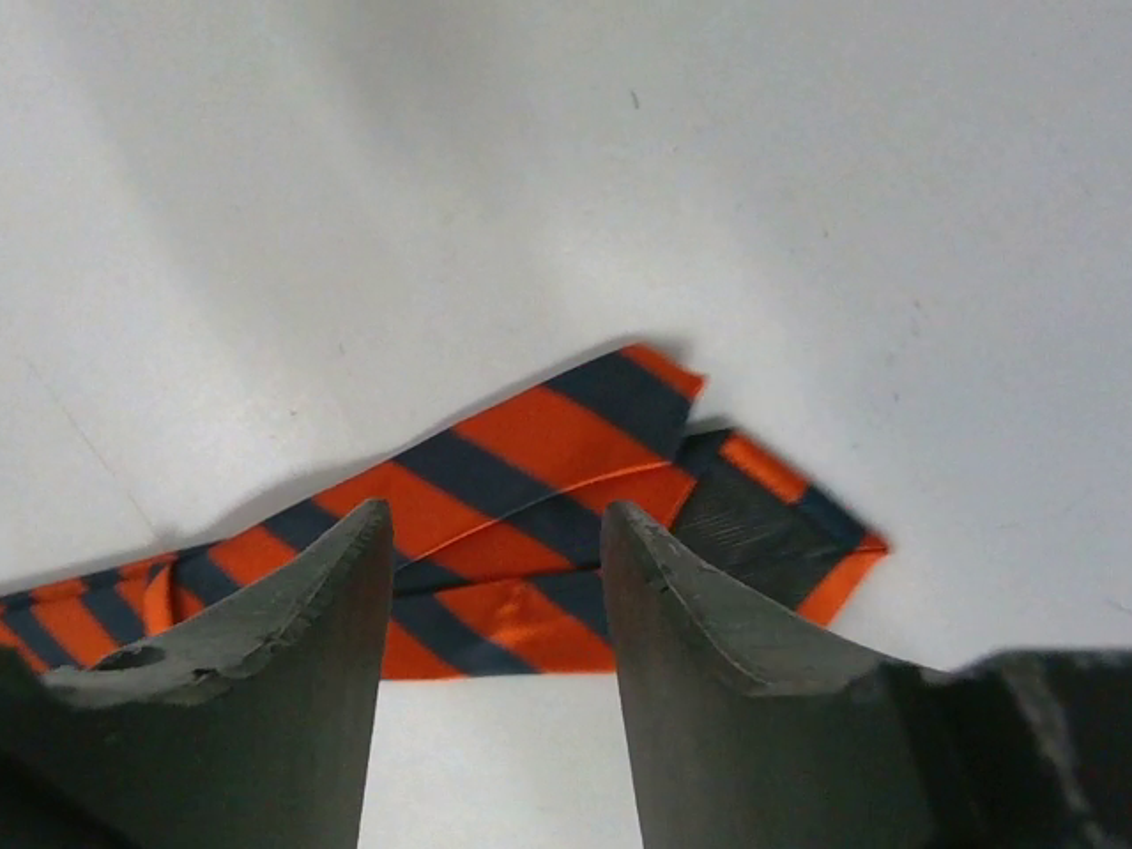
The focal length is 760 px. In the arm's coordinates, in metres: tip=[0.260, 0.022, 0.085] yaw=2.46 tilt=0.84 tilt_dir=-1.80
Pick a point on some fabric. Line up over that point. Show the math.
Fabric: at (499, 490)
Spot straight below the gripper: (611, 452)
Error right in the image ≈ -0.034 m
Error up in the image ≈ -0.015 m
Image right, in the arm's axes = (cos(yaw), sin(yaw)) = (cos(2.46), sin(2.46)) = (-0.777, 0.630)
Image up, in the arm's axes = (-sin(yaw), cos(yaw)) = (-0.630, -0.777)
Move = error right × image right + error up × image up = -0.034 × (-0.777, 0.630) + (-0.015) × (-0.630, -0.777) = (0.036, -0.010) m
Target = tip + move = (0.260, 0.022) + (0.036, -0.010) = (0.296, 0.012) m
Length of the move = √(0.036² + (-0.010)²) = 0.037 m
Already lined up (within 0.02 m)? 0.037 ≥ 0.02, so no
